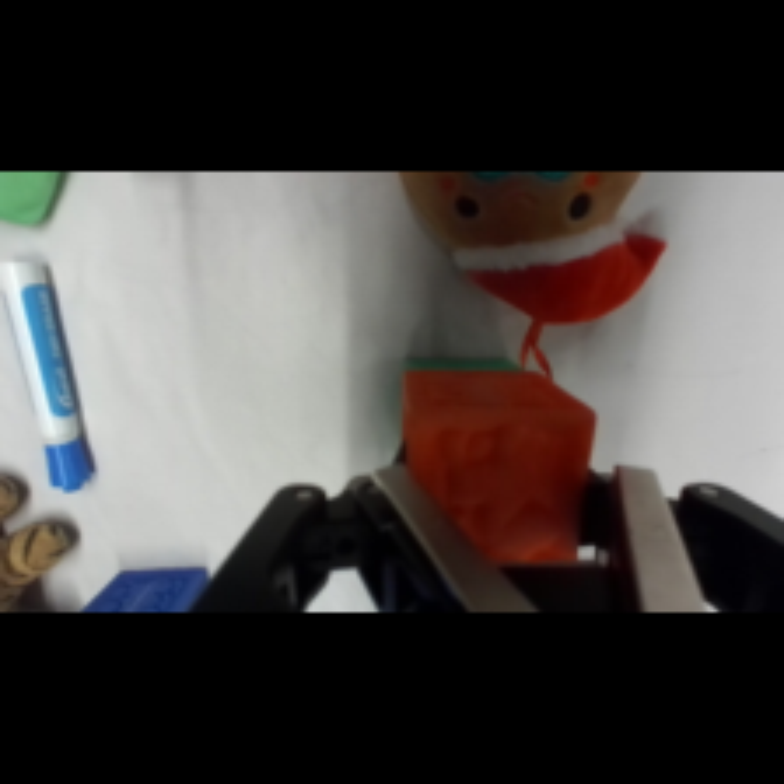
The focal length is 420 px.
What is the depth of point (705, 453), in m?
0.239
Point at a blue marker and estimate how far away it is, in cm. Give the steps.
Location: (29, 288)
Edges: (20, 259), (78, 486)
Size in pixels = √((78 − 20)² + (486 − 259)²) = 234 px
True size ≈ 12.2 cm
Depth = focal length × true size ÷ size in pixels = 420 × 12.2 ÷ 234 = 21.9 cm
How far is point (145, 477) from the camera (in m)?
0.249
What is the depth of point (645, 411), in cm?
23.4
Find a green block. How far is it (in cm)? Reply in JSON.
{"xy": [26, 197], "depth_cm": 20.0}
